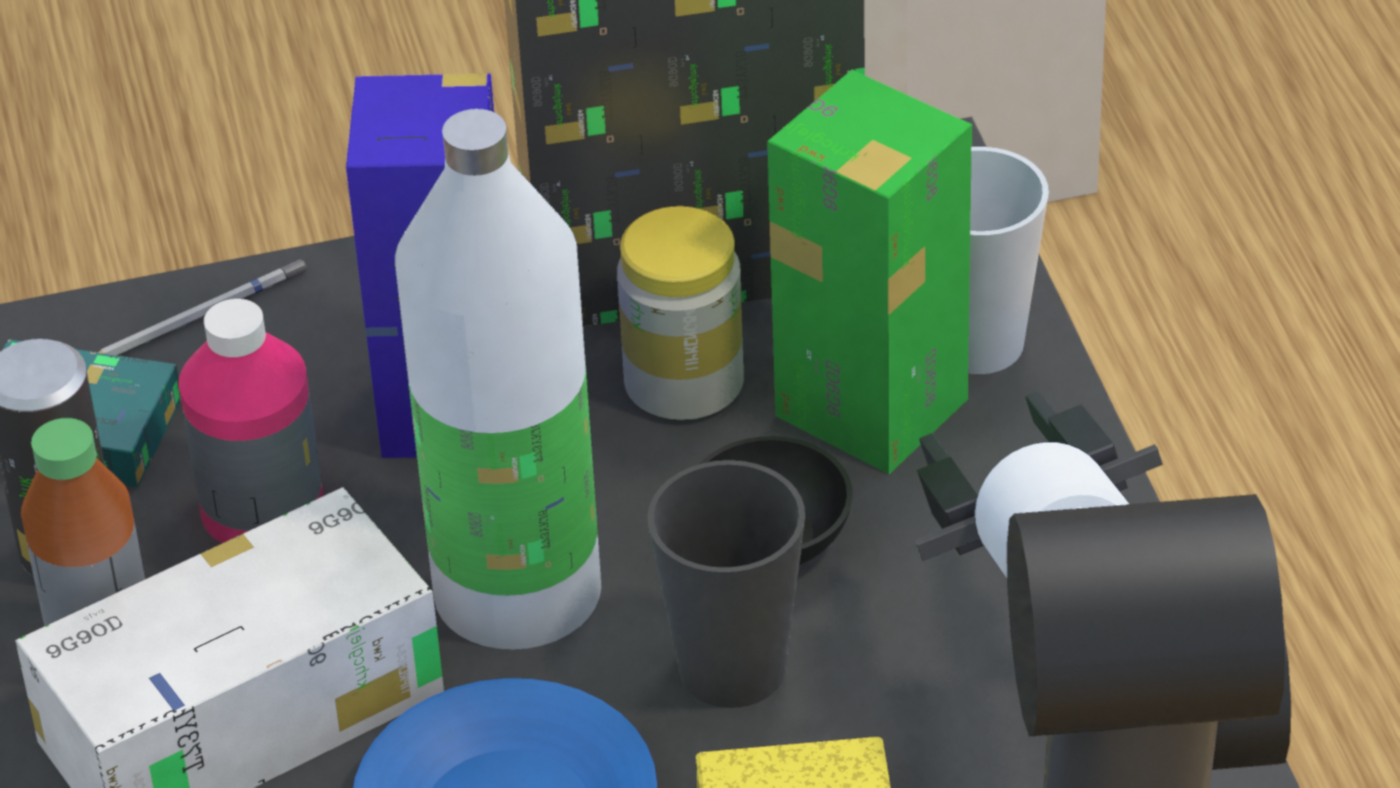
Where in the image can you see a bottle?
(499, 397)

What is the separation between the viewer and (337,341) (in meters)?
2.251

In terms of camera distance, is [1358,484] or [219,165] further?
[219,165]

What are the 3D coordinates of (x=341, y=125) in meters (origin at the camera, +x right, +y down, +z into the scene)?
(-0.317, -0.237, 3.555)

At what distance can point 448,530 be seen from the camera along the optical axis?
203.0cm

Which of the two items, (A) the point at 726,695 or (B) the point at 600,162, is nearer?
(A) the point at 726,695

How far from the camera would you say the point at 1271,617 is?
57.29 inches

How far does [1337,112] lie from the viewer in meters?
3.521

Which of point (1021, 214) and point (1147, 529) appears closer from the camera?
point (1147, 529)

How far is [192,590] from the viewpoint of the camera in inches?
79.00

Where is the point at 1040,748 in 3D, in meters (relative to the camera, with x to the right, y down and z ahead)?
(0.170, 0.177, 2.013)

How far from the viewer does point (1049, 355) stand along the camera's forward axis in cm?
222.3

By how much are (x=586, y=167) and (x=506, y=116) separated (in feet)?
4.566

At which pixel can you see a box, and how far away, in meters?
(237,658), 1.972 meters

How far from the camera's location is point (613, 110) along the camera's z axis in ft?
7.056

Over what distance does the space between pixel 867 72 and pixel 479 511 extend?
150.2 cm

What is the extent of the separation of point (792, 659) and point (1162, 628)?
623mm

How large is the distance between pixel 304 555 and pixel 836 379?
0.309 meters

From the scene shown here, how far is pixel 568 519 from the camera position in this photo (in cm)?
202.9
